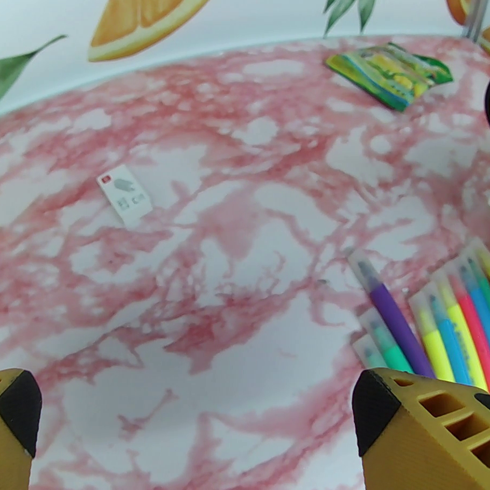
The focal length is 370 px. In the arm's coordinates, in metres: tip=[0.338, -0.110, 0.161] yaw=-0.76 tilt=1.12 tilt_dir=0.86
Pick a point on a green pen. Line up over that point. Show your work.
Green pen: pixel (372, 322)
Going straight down, the gripper lands at: (203, 423)
Gap right in the image ≈ 0.129 m
Gap up in the image ≈ 0.058 m
Image right, in the arm's axes = (cos(yaw), sin(yaw)) = (cos(-0.76), sin(-0.76)) = (0.725, -0.689)
Image up, in the arm's axes = (-sin(yaw), cos(yaw)) = (0.689, 0.725)
Move = gap right × image right + gap up × image up = 0.129 × (0.725, -0.689) + 0.058 × (0.689, 0.725) = (0.133, -0.047) m
Target = tip + move = (0.338, -0.110) + (0.133, -0.047) = (0.471, -0.157) m
Distance to move = √(0.133² + (-0.047)²) = 0.141 m
Lined up before moving (within 0.02 m)? 0.141 ≥ 0.02, so no
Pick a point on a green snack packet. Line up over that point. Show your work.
Green snack packet: pixel (396, 76)
Going straight down, the gripper lands at: (203, 423)
Gap right in the image ≈ 0.263 m
Gap up in the image ≈ 0.343 m
Image right, in the arm's axes = (cos(yaw), sin(yaw)) = (cos(-0.76), sin(-0.76)) = (0.725, -0.689)
Image up, in the arm's axes = (-sin(yaw), cos(yaw)) = (0.689, 0.725)
Move = gap right × image right + gap up × image up = 0.263 × (0.725, -0.689) + 0.343 × (0.689, 0.725) = (0.427, 0.067) m
Target = tip + move = (0.338, -0.110) + (0.427, 0.067) = (0.765, -0.043) m
Distance to move = √(0.427² + 0.067²) = 0.432 m
Lined up before moving (within 0.02 m)? 0.432 ≥ 0.02, so no
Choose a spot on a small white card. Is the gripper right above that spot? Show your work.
Small white card: pixel (126, 194)
Going straight down, the gripper lands at: (203, 423)
Gap right in the image ≈ -0.057 m
Gap up in the image ≈ 0.188 m
Image right, in the arm's axes = (cos(yaw), sin(yaw)) = (cos(-0.76), sin(-0.76)) = (0.725, -0.689)
Image up, in the arm's axes = (-sin(yaw), cos(yaw)) = (0.689, 0.725)
Move = gap right × image right + gap up × image up = -0.057 × (0.725, -0.689) + 0.188 × (0.689, 0.725) = (0.088, 0.176) m
Target = tip + move = (0.338, -0.110) + (0.088, 0.176) = (0.426, 0.066) m
Distance to move = √(0.088² + 0.176²) = 0.197 m
Lined up (within 0.02 m)? 0.197 ≥ 0.02, so no
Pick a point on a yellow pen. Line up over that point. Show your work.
Yellow pen: pixel (430, 334)
Going straight down, the gripper lands at: (203, 423)
Gap right in the image ≈ 0.176 m
Gap up in the image ≈ 0.037 m
Image right, in the arm's axes = (cos(yaw), sin(yaw)) = (cos(-0.76), sin(-0.76)) = (0.725, -0.689)
Image up, in the arm's axes = (-sin(yaw), cos(yaw)) = (0.689, 0.725)
Move = gap right × image right + gap up × image up = 0.176 × (0.725, -0.689) + 0.037 × (0.689, 0.725) = (0.153, -0.094) m
Target = tip + move = (0.338, -0.110) + (0.153, -0.094) = (0.491, -0.204) m
Distance to move = √(0.153² + (-0.094)²) = 0.180 m
Lined up before moving (within 0.02 m)? 0.180 ≥ 0.02, so no
